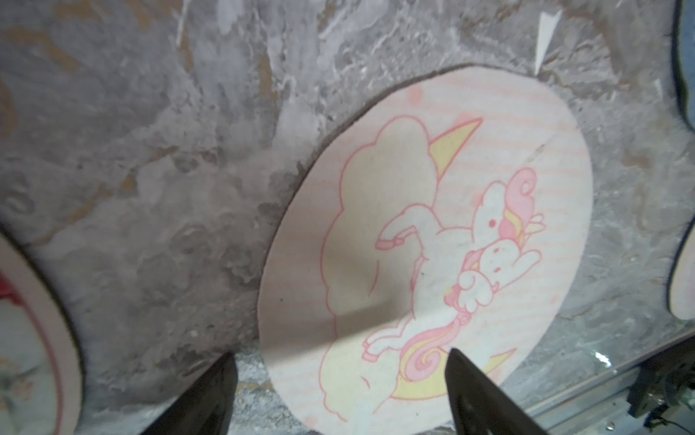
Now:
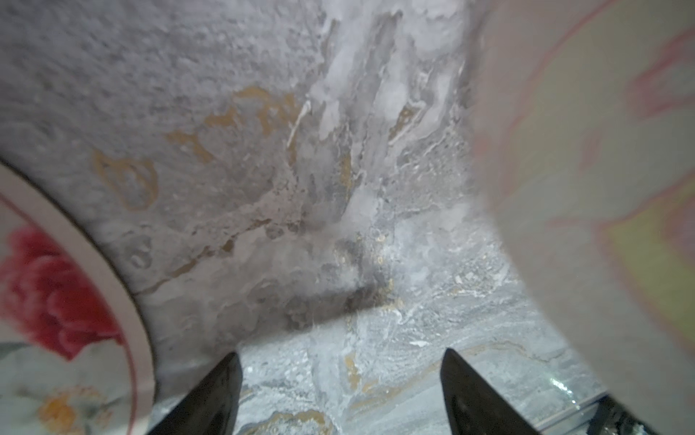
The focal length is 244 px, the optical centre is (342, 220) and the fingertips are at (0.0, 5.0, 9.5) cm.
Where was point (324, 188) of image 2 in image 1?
[241, 103]
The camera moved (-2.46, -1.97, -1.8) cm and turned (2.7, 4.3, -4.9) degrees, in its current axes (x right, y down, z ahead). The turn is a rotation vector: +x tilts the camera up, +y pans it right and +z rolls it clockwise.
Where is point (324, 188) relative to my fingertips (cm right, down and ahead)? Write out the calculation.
In image 1: (241, 103)
Lens distortion: small
Corrected for the turn = (241, 103) rotated by (-2.7, -4.3, 4.9) degrees = (232, 104)
Parallax in x = 232 - 324 = -92 px
Pixels from centre = 232 - 342 = -110 px
Depth = (focal length * move right - pixels from centre * move ahead) / parallax = (244 * (-2.46) - (-110) * (-1.8)) / (-92) = (-600.24 - 198) / (-92) = -798.24 / (-92) = 8.7 cm
Right of the camera = (x - centre x) * depth / focal length = (324 - 342) * 8.7 / 244 = -0.6 cm
Down from the camera = (y - centre y) * depth / focal length = (188 - 220) * 8.7 / 244 = -1.1 cm
Offset = (right, down, depth) - fingertips = (-0.6, -1.1, 8.7) - (0.0, 5.0, 9.5) = (-0.6, -6.1, -0.8) cm
Between the fingers? no
